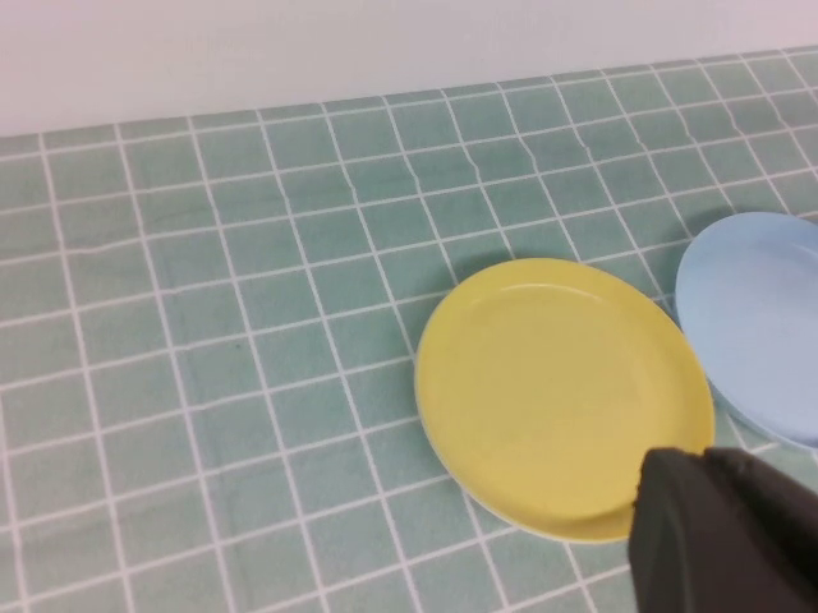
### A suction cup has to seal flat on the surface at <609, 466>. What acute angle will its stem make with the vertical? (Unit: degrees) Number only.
3

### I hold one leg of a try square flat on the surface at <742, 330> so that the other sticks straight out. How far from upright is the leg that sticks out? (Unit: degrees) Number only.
3

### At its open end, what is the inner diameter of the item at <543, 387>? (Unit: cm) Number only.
19

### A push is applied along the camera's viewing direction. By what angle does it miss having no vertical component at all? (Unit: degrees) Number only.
58

